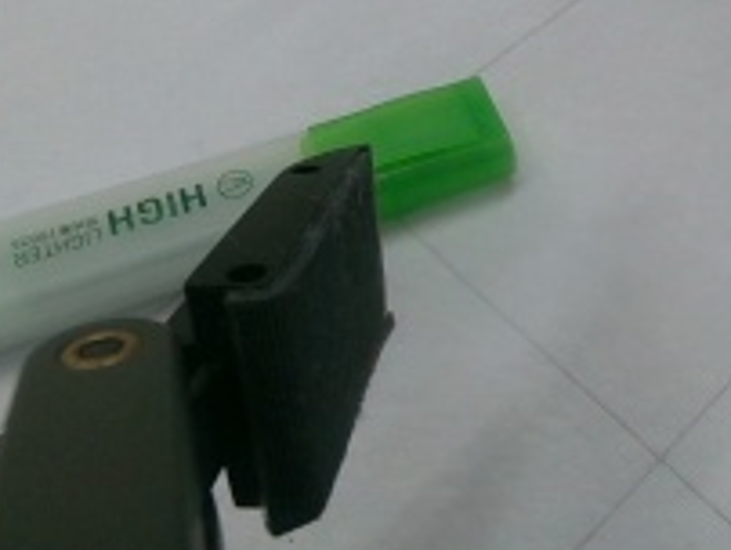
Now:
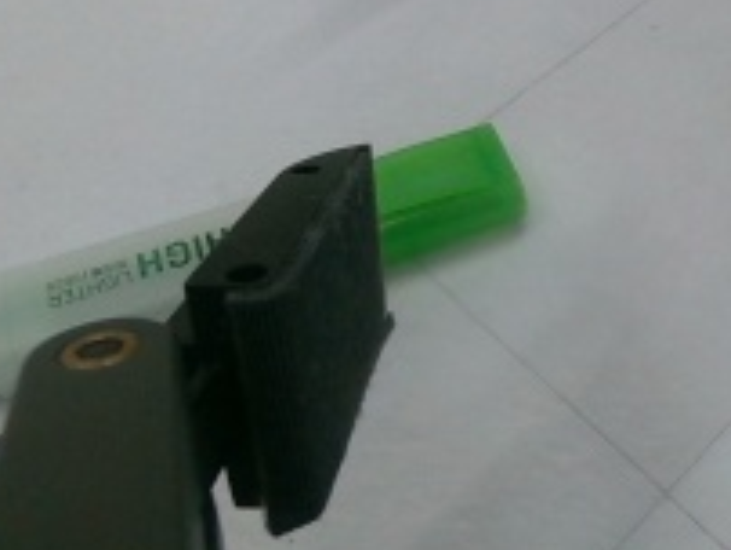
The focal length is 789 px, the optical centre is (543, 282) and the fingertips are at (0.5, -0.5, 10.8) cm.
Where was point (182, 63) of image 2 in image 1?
[158, 16]
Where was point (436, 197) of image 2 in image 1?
[420, 152]
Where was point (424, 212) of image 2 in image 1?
[407, 168]
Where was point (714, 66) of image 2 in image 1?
[713, 20]
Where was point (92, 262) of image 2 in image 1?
[60, 219]
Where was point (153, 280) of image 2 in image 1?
[125, 238]
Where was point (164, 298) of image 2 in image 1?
[136, 261]
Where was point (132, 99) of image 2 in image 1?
[104, 53]
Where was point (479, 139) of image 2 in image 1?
[467, 93]
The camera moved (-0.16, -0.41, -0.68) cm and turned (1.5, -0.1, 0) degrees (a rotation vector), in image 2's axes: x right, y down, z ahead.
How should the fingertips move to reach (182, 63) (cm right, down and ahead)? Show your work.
Match in image 1: (158, 16)
Lens distortion: small
With the camera's turn undone = (158, 16) rotated by (-1.5, 0.1, 0) degrees = (163, 39)
Parallax in y = 39 - 63 = -24 px
Pixels from centre = 39 - 282 = -243 px
Depth = (focal length * move down - pixels from centre * move ahead) / parallax = (789 * (-0.41) - (-243) * (-0.68)) / (-24) = (-323.49 - 165.24) / (-24) = -488.73 / (-24) = 20.4 cm
Right of the camera = (x - centre x) * depth / focal length = (182 - 543) * 20.4 / 789 = -9.3 cm
Down from the camera = (y - centre y) * depth / focal length = (63 - 282) * 20.4 / 789 = -5.7 cm
From the fingertips = (right, down, depth) - fingertips = (-9.3, -5.7, 20.4) - (0.5, -0.5, 10.8) = (-9.8, -5.2, 9.6) cm
Between the fingers? no
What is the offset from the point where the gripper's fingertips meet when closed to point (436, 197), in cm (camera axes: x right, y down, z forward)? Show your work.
Match in image 1: (420, 152)
Lens distortion: small
With the camera's turn undone = (420, 152) rotated by (-1.5, 0.1, 0) degrees = (422, 173)
Parallax in y = 173 - 197 = -24 px
Pixels from centre = 173 - 282 = -109 px
Depth = (focal length * move down - pixels from centre * move ahead) / parallax = (789 * (-0.41) - (-109) * (-0.68)) / (-24) = (-323.49 - 74.12) / (-24) = -397.61 / (-24) = 16.6 cm
Right of the camera = (x - centre x) * depth / focal length = (436 - 543) * 16.6 / 789 = -2.3 cm
Down from the camera = (y - centre y) * depth / focal length = (197 - 282) * 16.6 / 789 = -1.8 cm
From the fingertips = (right, down, depth) - fingertips = (-2.3, -1.8, 16.6) - (0.5, -0.5, 10.8) = (-2.8, -1.3, 5.8) cm
Between the fingers? no
